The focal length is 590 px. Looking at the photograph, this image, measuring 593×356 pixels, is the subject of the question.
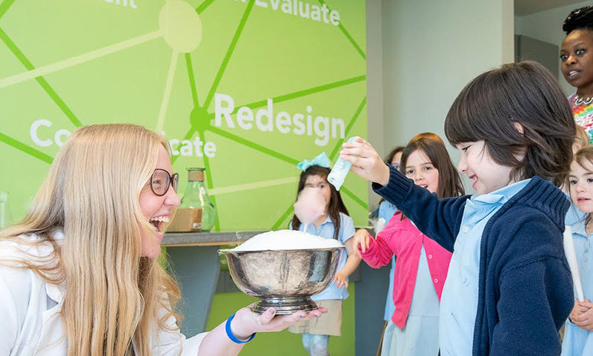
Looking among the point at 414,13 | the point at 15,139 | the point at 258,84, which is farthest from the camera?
the point at 414,13

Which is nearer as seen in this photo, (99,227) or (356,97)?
(99,227)

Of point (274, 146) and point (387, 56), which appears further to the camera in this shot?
point (387, 56)

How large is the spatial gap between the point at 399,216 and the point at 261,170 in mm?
952

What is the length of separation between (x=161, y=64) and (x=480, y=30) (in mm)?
2619

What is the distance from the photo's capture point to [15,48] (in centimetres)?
250

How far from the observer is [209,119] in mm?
3072

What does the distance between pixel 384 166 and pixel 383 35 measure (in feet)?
12.4

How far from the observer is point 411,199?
1.68 m

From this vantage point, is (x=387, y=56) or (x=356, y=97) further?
(x=387, y=56)

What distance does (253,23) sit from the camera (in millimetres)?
3311

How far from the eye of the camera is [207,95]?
10.1 ft

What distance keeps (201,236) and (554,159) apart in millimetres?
1483

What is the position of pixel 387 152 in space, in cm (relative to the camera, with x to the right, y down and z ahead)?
(78, -22, 507)

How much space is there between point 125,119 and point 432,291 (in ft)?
5.28

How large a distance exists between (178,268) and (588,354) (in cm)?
177

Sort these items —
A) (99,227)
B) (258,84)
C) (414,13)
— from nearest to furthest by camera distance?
(99,227), (258,84), (414,13)

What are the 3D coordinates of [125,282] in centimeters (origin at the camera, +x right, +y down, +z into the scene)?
(-37, 23, 127)

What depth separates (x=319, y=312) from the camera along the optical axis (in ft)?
4.33

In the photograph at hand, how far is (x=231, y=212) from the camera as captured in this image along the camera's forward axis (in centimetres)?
314

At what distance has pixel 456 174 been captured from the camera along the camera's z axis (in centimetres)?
270

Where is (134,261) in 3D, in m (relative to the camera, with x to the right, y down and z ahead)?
(-0.36, 0.19, 1.30)

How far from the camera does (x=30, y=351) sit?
1.17 meters
